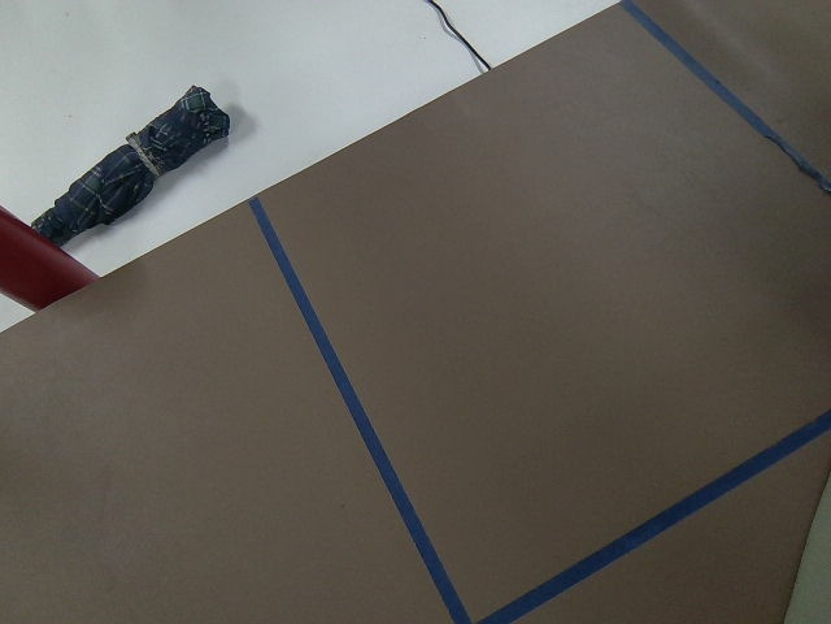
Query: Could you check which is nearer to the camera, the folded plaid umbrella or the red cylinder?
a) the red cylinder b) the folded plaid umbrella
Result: a
